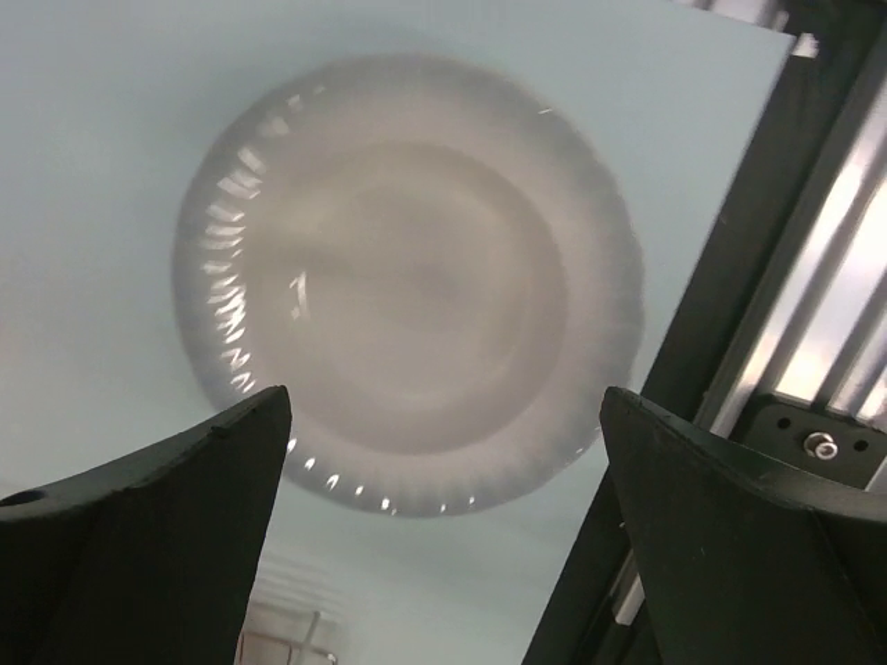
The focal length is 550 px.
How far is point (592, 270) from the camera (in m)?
0.232
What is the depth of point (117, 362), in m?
0.307
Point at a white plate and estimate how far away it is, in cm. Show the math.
Position in the image: (410, 284)
Endpoints: (407, 56), (407, 516)
Span in the image = 516 - 56 = 460 px
Physical span ≈ 21.0 cm
Distance from the camera = focal length × physical span / span in the image = 550 × 21.0 / 460 = 25.1 cm
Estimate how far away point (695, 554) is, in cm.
9.4
